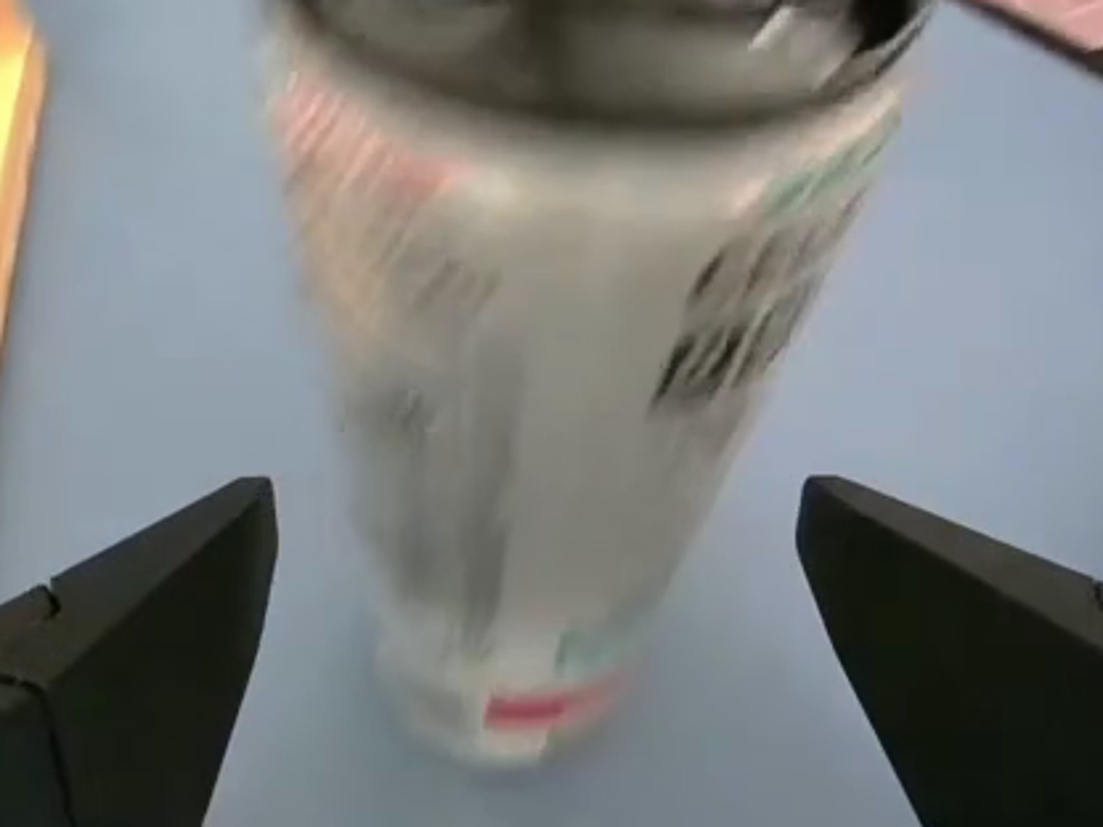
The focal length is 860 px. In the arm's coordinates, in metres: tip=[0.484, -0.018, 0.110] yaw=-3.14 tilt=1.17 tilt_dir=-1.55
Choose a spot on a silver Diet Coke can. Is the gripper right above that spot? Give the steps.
Silver Diet Coke can: pixel (518, 279)
Going straight down, the gripper lands at: (530, 786)
Error right in the picture ≈ -0.004 m
Error up in the picture ≈ -0.018 m (measured parallel to the ground, though from here the point appears above the landing spot)
Picture right, in the arm's axes = (cos(yaw), sin(yaw)) = (cos(-3.14), sin(-3.14)) = (-1.000, -0.002)
Picture up, in the arm's axes = (-sin(yaw), cos(yaw)) = (0.002, -1.000)
Move = error right * picture right + error up * picture up = -0.004 * (-1.000, -0.002) + (-0.018) * (0.002, -1.000) = (0.004, 0.018) m
Goal = tip + move = (0.484, -0.018) + (0.004, 0.018) = (0.488, 0.000) m
Length of the move = sqrt(0.004^2 + 0.018^2) = 0.018 m
Lined up (within 0.02 m)? 0.018 < 0.02, so yes
